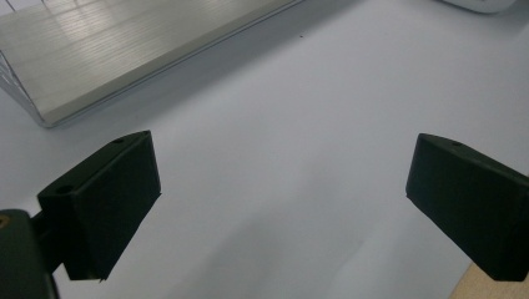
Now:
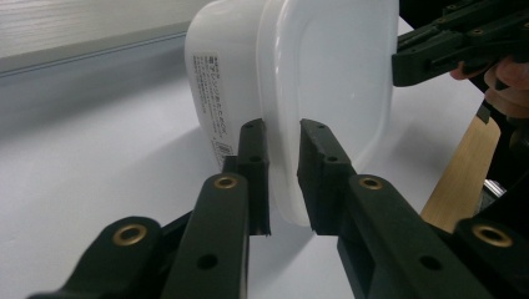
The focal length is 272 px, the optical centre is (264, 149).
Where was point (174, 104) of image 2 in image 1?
[262, 72]
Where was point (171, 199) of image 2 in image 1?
[274, 141]
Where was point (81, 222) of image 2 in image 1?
[211, 162]
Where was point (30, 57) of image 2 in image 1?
[159, 61]
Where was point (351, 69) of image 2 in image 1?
out of view
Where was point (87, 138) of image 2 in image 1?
[204, 107]
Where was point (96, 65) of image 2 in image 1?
[200, 58]
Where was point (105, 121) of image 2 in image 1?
[214, 94]
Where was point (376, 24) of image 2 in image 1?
out of view
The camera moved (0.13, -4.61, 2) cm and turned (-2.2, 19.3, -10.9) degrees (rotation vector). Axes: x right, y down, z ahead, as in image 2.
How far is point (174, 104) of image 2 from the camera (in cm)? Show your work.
In image 1: (262, 72)
Lens distortion: small
Without the rotation = (262, 72) rotated by (2.2, -19.3, 10.9) degrees = (184, 48)
Disparity in y = 48 - 104 = -56 px
Pixels from centre = 48 - 149 = -101 px
Depth = (focal length · move down - pixels from centre · move ahead) / disparity = (272 · (-4.61) - (-101) · 2) / (-56) = (-1253.92 - (-202)) / (-56) = -1051.92 / (-56) = 18.8 cm
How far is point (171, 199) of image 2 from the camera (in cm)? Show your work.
In image 1: (274, 141)
Lens distortion: small
Without the rotation = (274, 141) rotated by (2.2, -19.3, 10.9) degrees = (183, 123)
Disparity in y = 123 - 199 = -76 px
Pixels from centre = 123 - 149 = -26 px
Depth = (focal length · move down - pixels from centre · move ahead) / disparity = (272 · (-4.61) - (-26) · 2) / (-76) = (-1253.92 - (-52)) / (-76) = -1201.92 / (-76) = 15.8 cm
